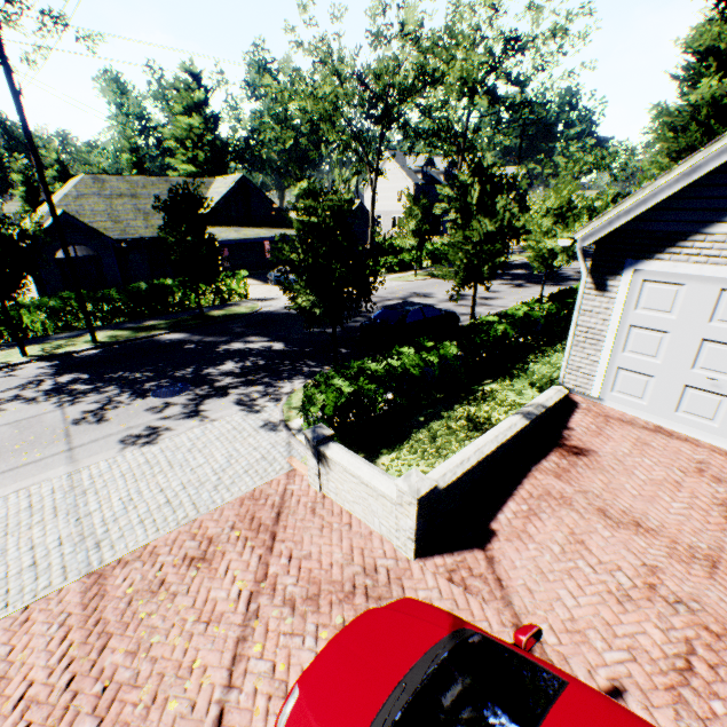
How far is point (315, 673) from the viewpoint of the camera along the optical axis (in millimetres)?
3382

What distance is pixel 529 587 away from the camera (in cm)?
478

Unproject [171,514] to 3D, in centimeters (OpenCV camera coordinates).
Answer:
(-377, 296, 719)

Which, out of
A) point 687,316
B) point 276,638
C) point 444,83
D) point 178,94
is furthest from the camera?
point 178,94

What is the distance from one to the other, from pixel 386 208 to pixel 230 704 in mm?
57437

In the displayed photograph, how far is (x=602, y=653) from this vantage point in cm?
395

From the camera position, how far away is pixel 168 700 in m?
4.13

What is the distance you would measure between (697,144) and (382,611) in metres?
22.3

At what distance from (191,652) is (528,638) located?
4.08m

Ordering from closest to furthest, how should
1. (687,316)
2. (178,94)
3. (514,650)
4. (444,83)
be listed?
(514,650)
(687,316)
(444,83)
(178,94)

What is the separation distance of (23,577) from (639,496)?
10.1 meters

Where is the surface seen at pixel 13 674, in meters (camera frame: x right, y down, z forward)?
(-4.40, 3.91, 4.60)

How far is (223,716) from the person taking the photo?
12.9 ft

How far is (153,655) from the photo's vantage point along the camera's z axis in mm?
4640

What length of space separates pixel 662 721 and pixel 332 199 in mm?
10069

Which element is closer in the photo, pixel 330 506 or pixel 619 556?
pixel 619 556

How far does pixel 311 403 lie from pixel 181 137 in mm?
66732

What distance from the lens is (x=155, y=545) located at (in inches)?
257

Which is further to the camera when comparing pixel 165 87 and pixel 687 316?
pixel 165 87

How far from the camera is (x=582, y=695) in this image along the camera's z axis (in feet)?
7.91

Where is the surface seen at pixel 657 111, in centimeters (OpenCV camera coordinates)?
(1344, -1151, 1673)

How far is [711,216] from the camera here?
6079mm

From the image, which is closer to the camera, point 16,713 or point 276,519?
point 16,713
